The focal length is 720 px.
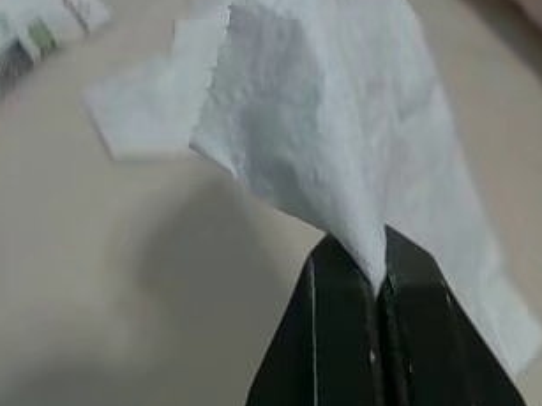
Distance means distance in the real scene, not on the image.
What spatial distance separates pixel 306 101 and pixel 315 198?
0.013 meters

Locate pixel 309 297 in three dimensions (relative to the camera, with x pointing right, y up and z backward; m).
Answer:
(0.005, -0.011, -0.085)

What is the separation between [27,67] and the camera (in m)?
0.381

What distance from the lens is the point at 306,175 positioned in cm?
9.8

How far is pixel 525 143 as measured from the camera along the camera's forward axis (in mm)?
350

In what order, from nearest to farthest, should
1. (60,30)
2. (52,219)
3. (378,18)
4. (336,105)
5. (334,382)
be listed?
(334,382) < (336,105) < (378,18) < (52,219) < (60,30)

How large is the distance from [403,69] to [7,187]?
0.900 feet

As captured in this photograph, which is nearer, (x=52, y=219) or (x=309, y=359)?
(x=309, y=359)

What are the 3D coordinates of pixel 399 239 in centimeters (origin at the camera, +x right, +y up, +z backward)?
(1.8, -0.5, -9.7)

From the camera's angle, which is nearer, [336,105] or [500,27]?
[336,105]

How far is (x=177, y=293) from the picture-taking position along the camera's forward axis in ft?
1.083

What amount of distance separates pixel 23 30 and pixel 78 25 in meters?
0.031

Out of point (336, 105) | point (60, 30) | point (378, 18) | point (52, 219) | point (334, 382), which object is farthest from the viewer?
point (60, 30)

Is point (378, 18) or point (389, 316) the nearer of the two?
point (389, 316)

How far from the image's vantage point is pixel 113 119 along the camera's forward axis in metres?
0.362

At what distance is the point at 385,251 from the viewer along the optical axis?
0.304 ft

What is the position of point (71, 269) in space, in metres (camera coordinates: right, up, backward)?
(-0.092, -0.030, -0.338)

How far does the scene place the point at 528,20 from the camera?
375 mm

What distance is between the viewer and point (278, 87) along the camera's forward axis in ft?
0.328

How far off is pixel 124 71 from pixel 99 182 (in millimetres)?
63

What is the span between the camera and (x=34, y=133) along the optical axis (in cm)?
36.9

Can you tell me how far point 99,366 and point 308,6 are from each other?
10.15 inches
